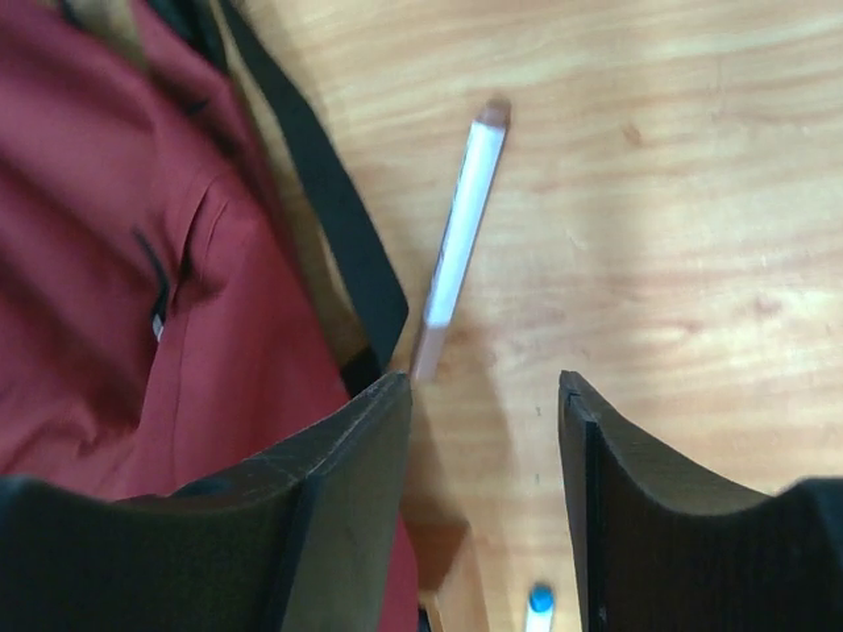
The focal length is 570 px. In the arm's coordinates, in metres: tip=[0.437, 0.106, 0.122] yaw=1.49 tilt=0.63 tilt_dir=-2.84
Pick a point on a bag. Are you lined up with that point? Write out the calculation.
Bag: at (144, 365)
Going straight down, the gripper lands at: (552, 296)
Error right in the image ≈ -0.150 m
Error up in the image ≈ -0.021 m
Image right, in the arm's axes = (cos(yaw), sin(yaw)) = (cos(1.49), sin(1.49)) = (0.081, 0.997)
Image up, in the arm's axes = (-sin(yaw), cos(yaw)) = (-0.997, 0.081)
Move = error right × image right + error up × image up = -0.150 × (0.081, 0.997) + (-0.021) × (-0.997, 0.081) = (0.009, -0.151) m
Goal = tip + move = (0.437, 0.106) + (0.009, -0.151) = (0.446, -0.045) m
Distance to move = √(0.009² + (-0.151)²) = 0.151 m
Lined up (within 0.02 m)? 0.151 ≥ 0.02, so no
